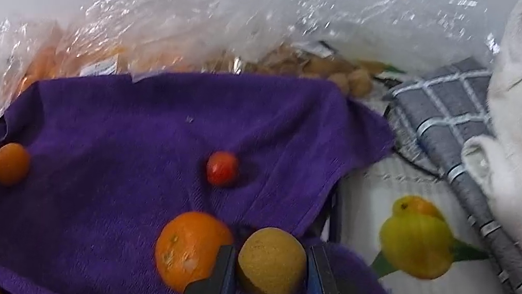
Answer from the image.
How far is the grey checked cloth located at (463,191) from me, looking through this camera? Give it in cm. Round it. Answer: 17
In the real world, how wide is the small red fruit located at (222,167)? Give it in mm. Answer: 21
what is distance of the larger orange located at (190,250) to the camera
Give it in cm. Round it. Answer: 14
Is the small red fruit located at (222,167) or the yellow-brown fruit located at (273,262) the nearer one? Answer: yellow-brown fruit
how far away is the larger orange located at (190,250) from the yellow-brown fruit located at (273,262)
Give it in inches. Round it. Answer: 2
